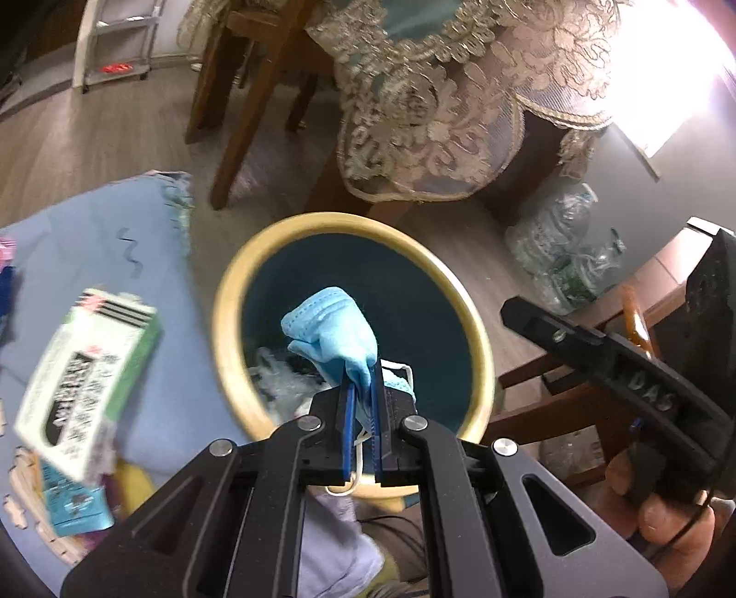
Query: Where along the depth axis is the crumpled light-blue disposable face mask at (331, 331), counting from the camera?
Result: Judging by eye, the crumpled light-blue disposable face mask at (331, 331) is 0.112 m from the camera.
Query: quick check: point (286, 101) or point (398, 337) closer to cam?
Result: Between point (286, 101) and point (398, 337), the one more in the foreground is point (398, 337).
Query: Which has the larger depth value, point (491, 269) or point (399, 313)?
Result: Between point (491, 269) and point (399, 313), the greater distance from the camera belongs to point (491, 269).
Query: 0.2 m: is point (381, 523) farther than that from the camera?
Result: yes
